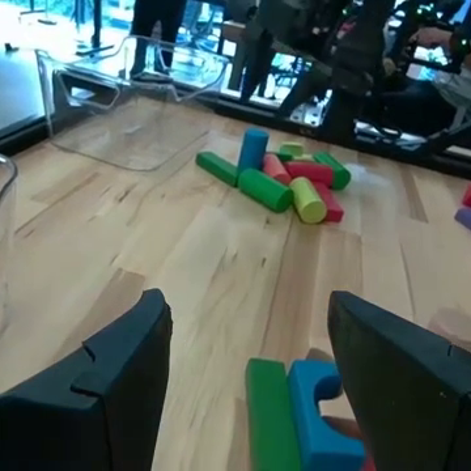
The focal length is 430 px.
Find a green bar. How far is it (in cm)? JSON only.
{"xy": [275, 446], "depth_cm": 22.8}
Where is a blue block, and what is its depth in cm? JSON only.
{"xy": [332, 452], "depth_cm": 21.5}
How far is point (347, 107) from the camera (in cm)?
69.3
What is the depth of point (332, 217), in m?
0.484
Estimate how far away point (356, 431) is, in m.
0.235
